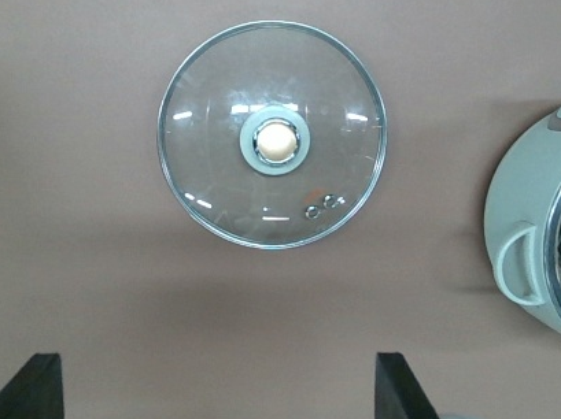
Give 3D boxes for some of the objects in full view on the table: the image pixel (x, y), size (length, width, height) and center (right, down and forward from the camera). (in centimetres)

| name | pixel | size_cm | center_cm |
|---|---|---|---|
| glass pot lid | [272, 134] | [23.2, 23.1, 2.2] | [-0.6, -7.3, 54.2] |

